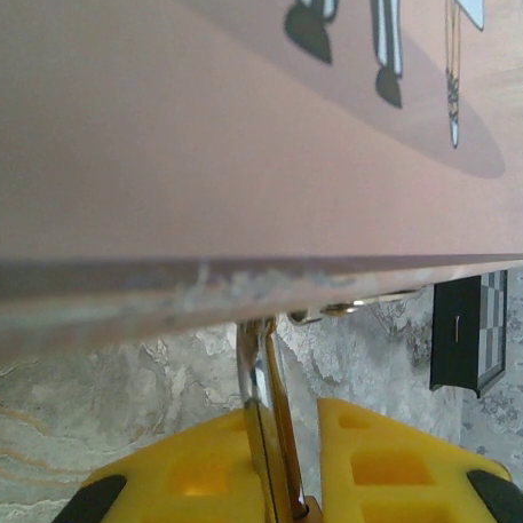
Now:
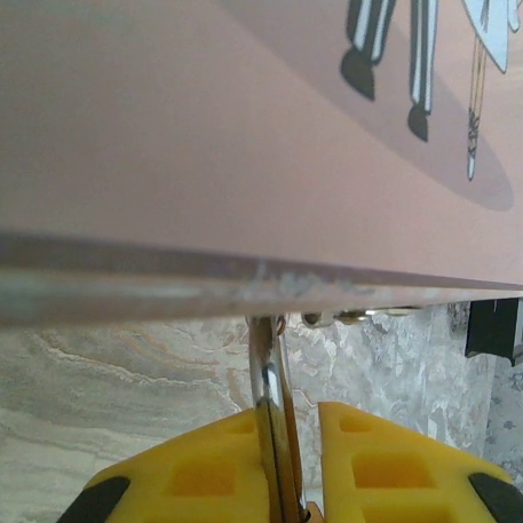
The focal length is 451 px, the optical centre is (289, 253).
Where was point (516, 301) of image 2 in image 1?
[477, 330]
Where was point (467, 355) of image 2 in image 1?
[432, 388]
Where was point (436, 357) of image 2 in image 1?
[398, 398]
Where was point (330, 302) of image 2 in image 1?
moved
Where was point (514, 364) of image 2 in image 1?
[479, 395]
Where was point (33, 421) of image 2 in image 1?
out of view
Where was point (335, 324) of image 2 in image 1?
hidden
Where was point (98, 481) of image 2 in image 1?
on the gripper
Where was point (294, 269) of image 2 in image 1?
moved
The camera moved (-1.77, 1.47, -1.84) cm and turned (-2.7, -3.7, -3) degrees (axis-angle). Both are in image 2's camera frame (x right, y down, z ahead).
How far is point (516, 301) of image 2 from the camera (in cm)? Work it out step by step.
In image 1: (477, 330)
Lens distortion: small
Corrected for the turn = (477, 330) rotated by (2.7, 3.7, 3) degrees = (507, 321)
Parallax in y = 321 - 301 = 20 px
Pixels from centre = 321 - 253 = 68 px
Depth = (focal length * move down - pixels from centre * move ahead) / parallax = (451 * 1.47 - 68 * (-1.84)) / 20 = (662.97 - (-125.12)) / 20 = 788.09 / 20 = 39.4 cm
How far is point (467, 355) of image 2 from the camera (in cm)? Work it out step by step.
In image 1: (432, 388)
Lens distortion: small
Corrected for the turn = (432, 388) rotated by (2.7, 3.7, 3) degrees = (456, 376)
Parallax in y = 376 - 355 = 21 px
Pixels from centre = 376 - 253 = 123 px
Depth = (focal length * move down - pixels from centre * move ahead) / parallax = (451 * 1.47 - 123 * (-1.84)) / 21 = (662.97 - (-226.32)) / 21 = 889.29 / 21 = 42.3 cm
